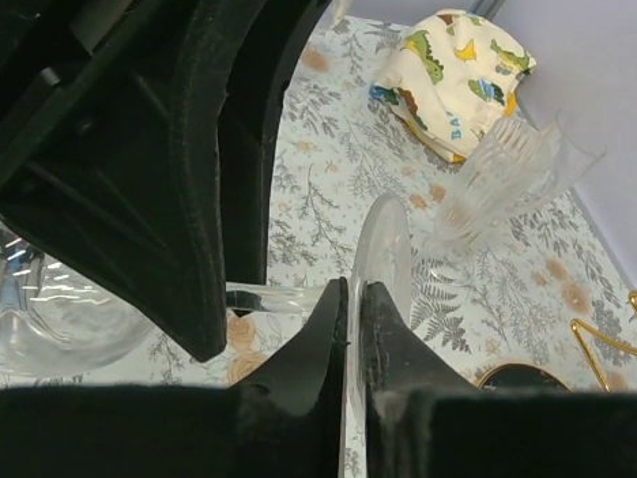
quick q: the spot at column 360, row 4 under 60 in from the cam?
Yes.
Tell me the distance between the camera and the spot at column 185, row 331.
6.5 in.
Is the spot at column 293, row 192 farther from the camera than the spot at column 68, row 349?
Yes.
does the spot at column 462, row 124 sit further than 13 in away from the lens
Yes.
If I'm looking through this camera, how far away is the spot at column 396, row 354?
3.6 in.
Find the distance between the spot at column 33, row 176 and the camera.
5.7 in.
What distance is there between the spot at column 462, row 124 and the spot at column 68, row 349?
22.4 in.
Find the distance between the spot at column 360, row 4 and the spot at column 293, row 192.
17.2 in.
